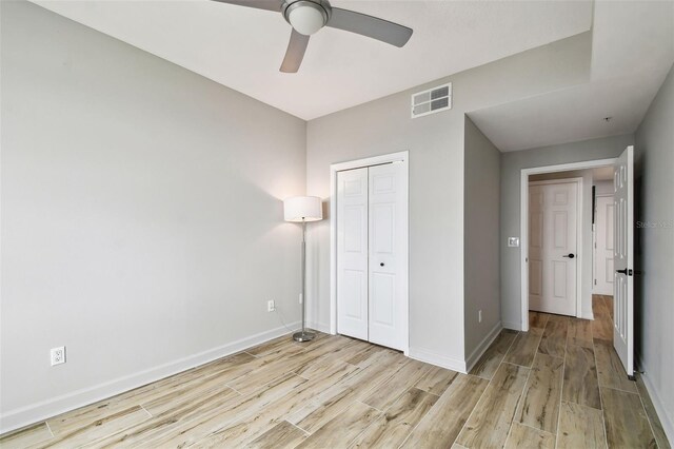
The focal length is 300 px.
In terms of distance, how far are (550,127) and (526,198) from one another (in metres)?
1.08

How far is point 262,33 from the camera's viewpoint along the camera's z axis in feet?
7.39

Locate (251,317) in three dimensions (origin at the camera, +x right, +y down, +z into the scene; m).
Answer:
(-0.93, 1.01, 3.31)

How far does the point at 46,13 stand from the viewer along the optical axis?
2.05 meters

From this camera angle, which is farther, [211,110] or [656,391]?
[211,110]

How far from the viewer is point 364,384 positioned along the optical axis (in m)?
2.55

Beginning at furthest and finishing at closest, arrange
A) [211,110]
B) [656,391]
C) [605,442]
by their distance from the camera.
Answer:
[211,110]
[656,391]
[605,442]

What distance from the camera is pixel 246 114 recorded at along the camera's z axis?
330 centimetres

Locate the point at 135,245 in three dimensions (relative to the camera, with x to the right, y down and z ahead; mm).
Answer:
(-1626, 166, 2455)

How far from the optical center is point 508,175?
4.02m

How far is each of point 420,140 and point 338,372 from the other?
2.34 m

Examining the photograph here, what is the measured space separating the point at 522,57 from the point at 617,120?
1.28 meters

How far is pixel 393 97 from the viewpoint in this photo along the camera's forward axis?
3.22 meters

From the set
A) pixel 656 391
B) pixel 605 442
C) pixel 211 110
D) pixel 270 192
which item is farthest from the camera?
pixel 270 192

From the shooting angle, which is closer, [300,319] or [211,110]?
[211,110]

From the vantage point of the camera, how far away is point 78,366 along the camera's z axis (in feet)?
7.13

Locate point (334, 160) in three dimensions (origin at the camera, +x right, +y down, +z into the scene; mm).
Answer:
(-32, -781, 3730)

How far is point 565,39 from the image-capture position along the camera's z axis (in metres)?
2.28

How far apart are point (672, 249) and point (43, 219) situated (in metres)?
4.09

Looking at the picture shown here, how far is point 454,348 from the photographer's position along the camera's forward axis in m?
2.80

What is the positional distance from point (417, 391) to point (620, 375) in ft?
5.96

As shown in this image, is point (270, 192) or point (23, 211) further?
point (270, 192)

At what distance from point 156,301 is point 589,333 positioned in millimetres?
4744
